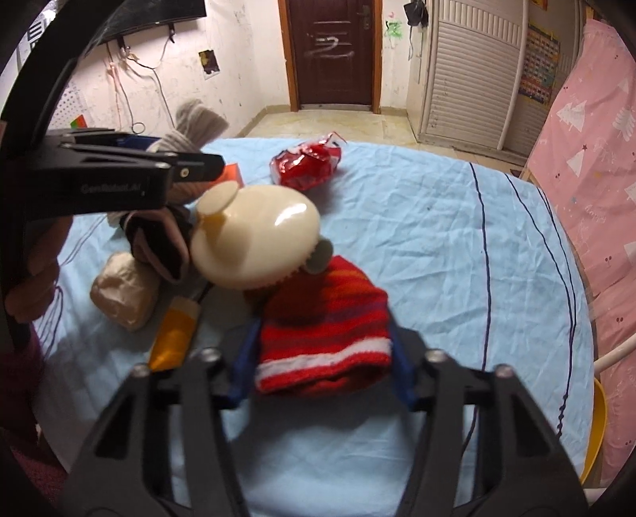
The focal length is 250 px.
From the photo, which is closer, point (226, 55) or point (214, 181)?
point (214, 181)

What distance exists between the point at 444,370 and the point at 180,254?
12.4 cm

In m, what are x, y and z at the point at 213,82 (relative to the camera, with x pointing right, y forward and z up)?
(-0.758, 1.282, 1.170)

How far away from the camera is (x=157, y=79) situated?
802 mm

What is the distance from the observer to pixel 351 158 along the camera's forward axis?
0.213m

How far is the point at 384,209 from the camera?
0.559 ft

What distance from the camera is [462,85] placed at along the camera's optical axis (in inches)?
47.90

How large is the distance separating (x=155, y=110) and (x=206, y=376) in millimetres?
1371

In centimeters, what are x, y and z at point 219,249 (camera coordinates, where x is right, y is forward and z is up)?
(-4.6, 10.3, 0.1)

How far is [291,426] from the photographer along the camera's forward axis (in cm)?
8.9

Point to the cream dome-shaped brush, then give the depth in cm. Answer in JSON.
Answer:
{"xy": [254, 243], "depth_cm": 10.0}

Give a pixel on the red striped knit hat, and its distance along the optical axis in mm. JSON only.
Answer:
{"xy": [324, 330], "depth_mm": 99}

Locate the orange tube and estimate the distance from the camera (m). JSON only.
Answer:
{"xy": [173, 338], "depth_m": 0.104}

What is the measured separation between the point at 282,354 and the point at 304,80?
2514 mm

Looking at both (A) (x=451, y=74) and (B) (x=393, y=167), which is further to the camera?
(A) (x=451, y=74)

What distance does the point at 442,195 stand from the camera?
0.580 feet

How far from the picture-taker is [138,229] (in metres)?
0.100

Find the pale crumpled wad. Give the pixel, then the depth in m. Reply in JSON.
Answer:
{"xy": [123, 296], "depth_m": 0.103}

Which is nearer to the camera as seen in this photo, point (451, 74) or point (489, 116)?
point (451, 74)

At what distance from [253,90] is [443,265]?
7.927ft

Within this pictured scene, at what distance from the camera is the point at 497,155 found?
1532 mm
